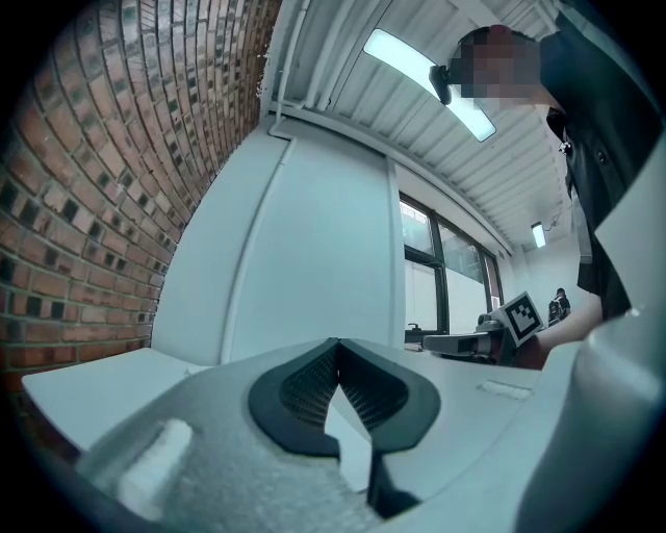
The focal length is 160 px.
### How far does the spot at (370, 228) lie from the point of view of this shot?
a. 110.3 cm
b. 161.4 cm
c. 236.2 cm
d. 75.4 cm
a

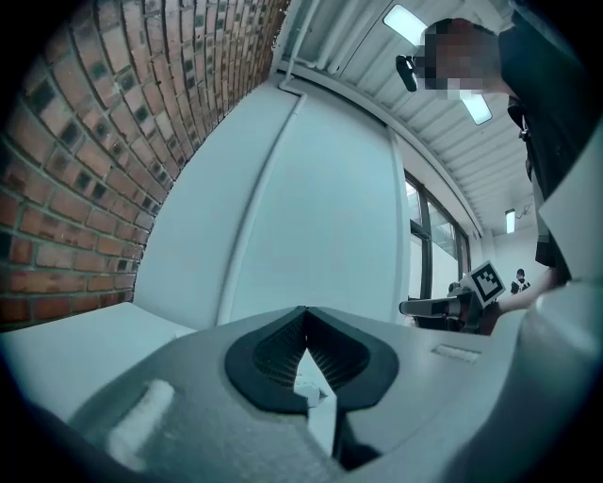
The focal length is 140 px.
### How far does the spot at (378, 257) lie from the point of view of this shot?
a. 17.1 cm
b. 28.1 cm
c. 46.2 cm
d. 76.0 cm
d

